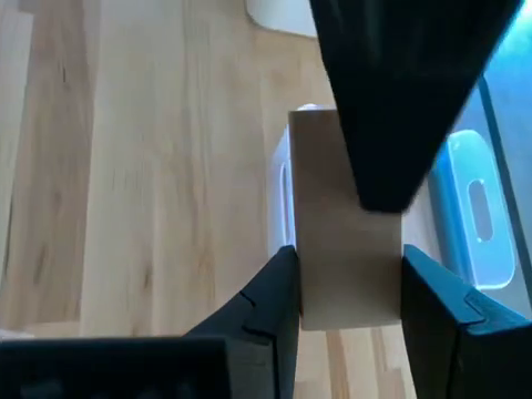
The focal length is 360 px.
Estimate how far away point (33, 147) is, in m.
0.25
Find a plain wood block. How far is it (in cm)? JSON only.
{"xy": [349, 238], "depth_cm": 9.6}
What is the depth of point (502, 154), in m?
1.86
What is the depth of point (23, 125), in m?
0.26
